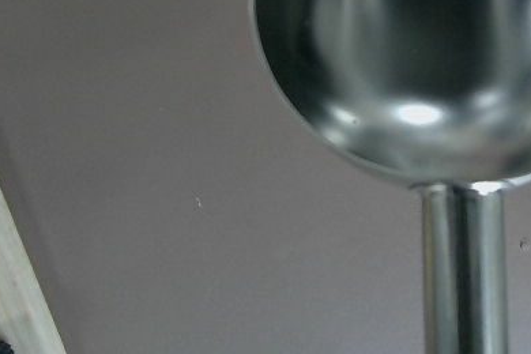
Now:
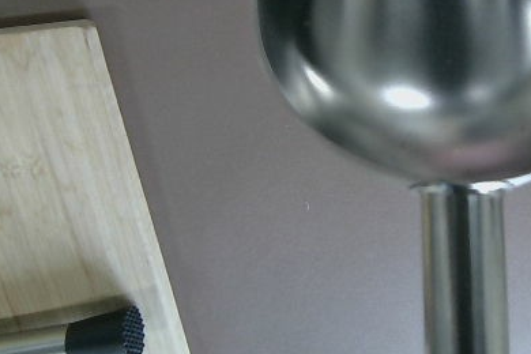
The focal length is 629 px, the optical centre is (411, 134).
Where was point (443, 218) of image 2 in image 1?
moved
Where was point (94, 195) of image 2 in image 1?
out of view
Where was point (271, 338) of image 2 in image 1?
out of view
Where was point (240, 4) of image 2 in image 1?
out of view
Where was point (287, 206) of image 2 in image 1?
[176, 204]
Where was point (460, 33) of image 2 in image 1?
moved
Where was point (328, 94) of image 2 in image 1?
moved
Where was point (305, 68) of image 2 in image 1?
moved
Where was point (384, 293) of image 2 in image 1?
[305, 300]
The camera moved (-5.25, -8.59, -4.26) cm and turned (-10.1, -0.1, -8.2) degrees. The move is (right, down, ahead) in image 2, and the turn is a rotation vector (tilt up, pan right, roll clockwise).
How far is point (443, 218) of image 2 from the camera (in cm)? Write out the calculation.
Same point in image 1: it moved, so can't triangulate
Depth ≈ 11.0 cm
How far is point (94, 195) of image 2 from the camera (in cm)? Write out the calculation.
Same point in image 1: out of view, so can't triangulate
Depth ≈ 35.0 cm
